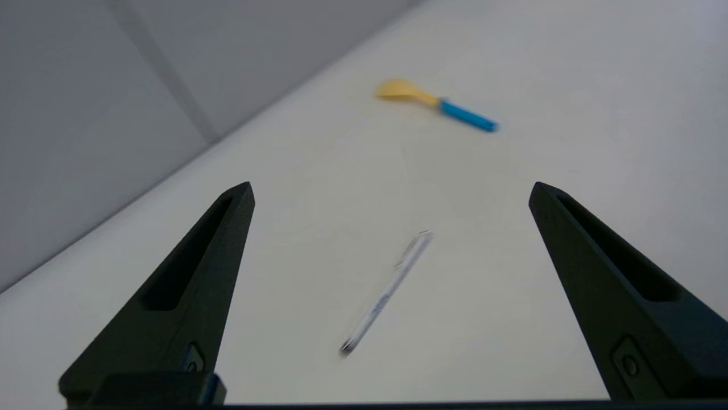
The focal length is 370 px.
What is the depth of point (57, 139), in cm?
38.9
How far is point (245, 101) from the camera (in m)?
0.52
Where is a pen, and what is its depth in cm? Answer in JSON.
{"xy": [418, 244], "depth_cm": 36.8}
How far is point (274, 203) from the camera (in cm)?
43.7
